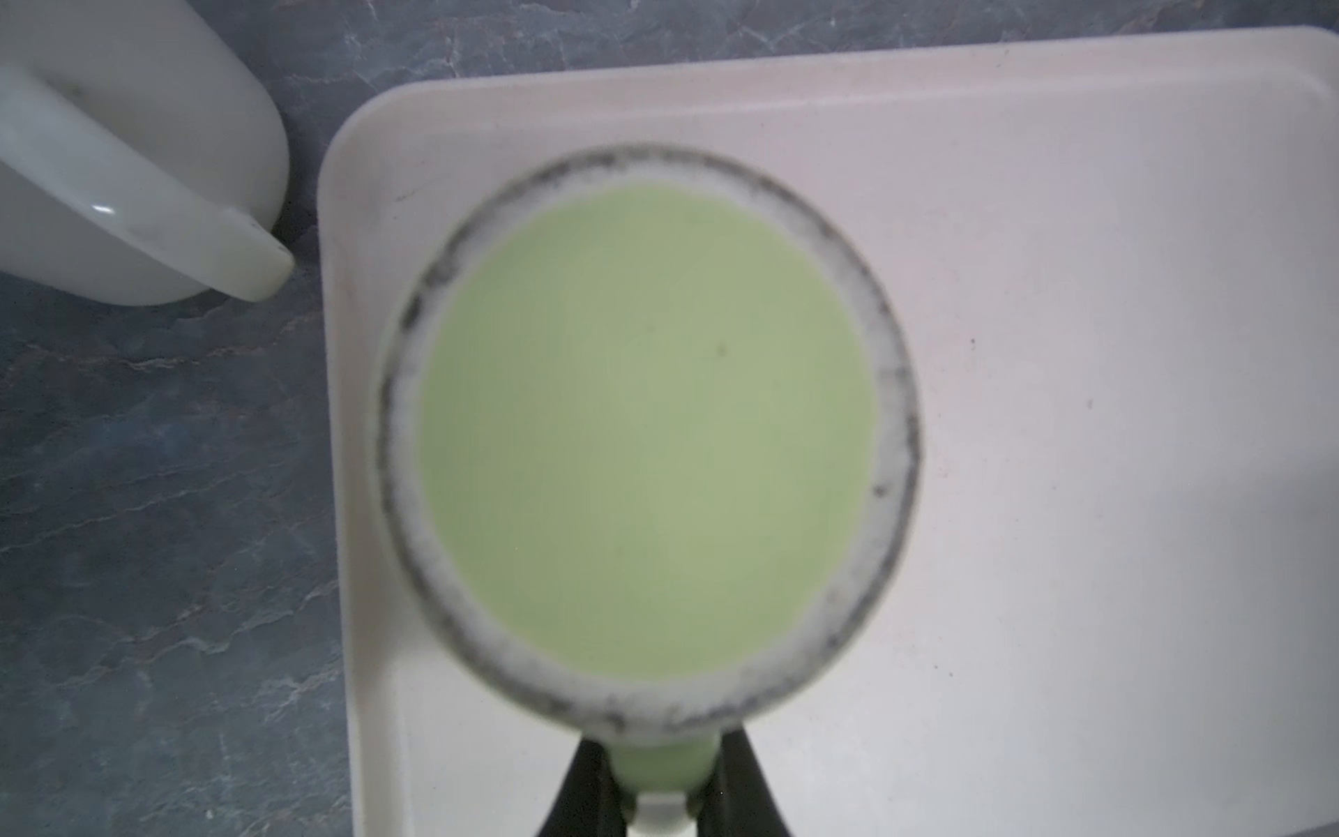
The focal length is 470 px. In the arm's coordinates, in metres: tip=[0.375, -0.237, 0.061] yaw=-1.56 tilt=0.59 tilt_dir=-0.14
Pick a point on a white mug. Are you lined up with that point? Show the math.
White mug: at (141, 129)
Going straight down, the gripper lands at: (665, 688)
Error right in the image ≈ -0.116 m
Error up in the image ≈ 0.113 m
Image right, in the arm's axes = (cos(yaw), sin(yaw)) = (cos(-1.56), sin(-1.56)) = (0.011, -1.000)
Image up, in the arm's axes = (-sin(yaw), cos(yaw)) = (1.000, 0.011)
Move = error right × image right + error up × image up = -0.116 × (0.011, -1.000) + 0.113 × (1.000, 0.011) = (0.112, 0.117) m
Goal = tip + move = (0.375, -0.237) + (0.112, 0.117) = (0.487, -0.120) m
Length of the move = √(0.112² + 0.117²) = 0.162 m
Lined up (within 0.02 m)? 0.162 ≥ 0.02, so no
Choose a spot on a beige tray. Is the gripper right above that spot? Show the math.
Beige tray: at (1085, 199)
Going straight down, the gripper lands at: (665, 688)
Error right in the image ≈ 0.160 m
Error up in the image ≈ 0.134 m
Image right, in the arm's axes = (cos(yaw), sin(yaw)) = (cos(-1.56), sin(-1.56)) = (0.011, -1.000)
Image up, in the arm's axes = (-sin(yaw), cos(yaw)) = (1.000, 0.011)
Move = error right × image right + error up × image up = 0.160 × (0.011, -1.000) + 0.134 × (1.000, 0.011) = (0.136, -0.159) m
Goal = tip + move = (0.375, -0.237) + (0.136, -0.159) = (0.511, -0.396) m
Length of the move = √(0.136² + (-0.159)²) = 0.209 m
Lined up (within 0.02 m)? 0.209 ≥ 0.02, so no
